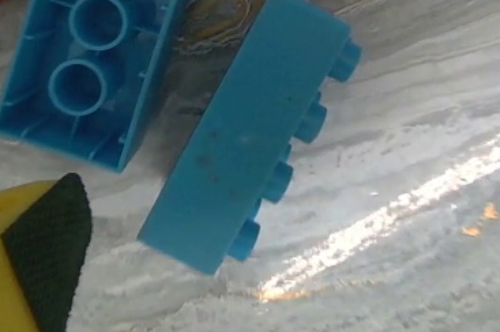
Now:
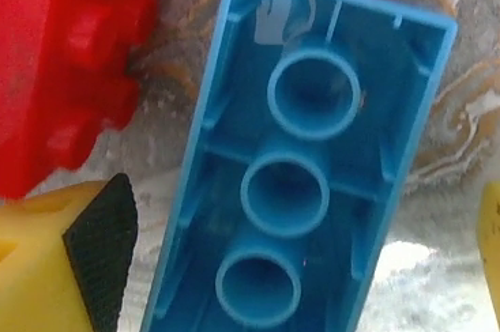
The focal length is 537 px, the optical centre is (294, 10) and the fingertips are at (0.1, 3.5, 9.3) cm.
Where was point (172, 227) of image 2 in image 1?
[22, 41]
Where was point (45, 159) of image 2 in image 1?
out of view
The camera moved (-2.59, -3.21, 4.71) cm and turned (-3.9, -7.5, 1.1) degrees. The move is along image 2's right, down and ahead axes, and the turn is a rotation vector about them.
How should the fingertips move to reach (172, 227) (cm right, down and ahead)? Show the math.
Same point in image 1: (22, 41)
Lens distortion: small
Without the rotation = (22, 41) rotated by (3.9, 7.5, -1.1) degrees = (106, 8)
Parallax in y = 8 − 227 = -219 px
Pixels from centre = 8 − 10 = -2 px
Depth = (focal length × move down − pixels from centre × move ahead) ÷ parallax = (537 × (-3.21) − (-2) × 4.71) ÷ (-219) = (-1723.77 − (-9.42)) ÷ (-219) = -1714.35 ÷ (-219) = 7.8 cm
Right of the camera = (x − centre x) × depth ÷ focal length = (172 − 294) × 7.8 ÷ 537 = -1.8 cm
Down from the camera = (y − centre y) × depth ÷ focal length = (227 − 10) × 7.8 ÷ 537 = 3.2 cm
From the fingertips = (right, down, depth) − fingertips = (-1.8, 3.2, 7.8) − (0.1, 3.5, 9.3) = (-1.9, -0.3, -1.5) cm
If I closed now, would that point be between the fingertips? yes
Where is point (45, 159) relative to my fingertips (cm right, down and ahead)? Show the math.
Same point in image 1: out of view, so can't triangulate
Estimated depth ≈ 7.5 cm
Right of the camera = (x − centre x) × depth ÷ focal length = (45 − 294) × 7.5 ÷ 537 = -3.5 cm
Down from the camera = (y − centre y) × depth ÷ focal length = (159 − 10) × 7.5 ÷ 537 = 2.1 cm
From the fingertips = (right, down, depth) − fingertips = (-3.5, 2.1, 7.5) − (0.1, 3.5, 9.3) = (-3.6, -1.4, -1.8) cm
If I closed now, would that point be between the fingertips? no
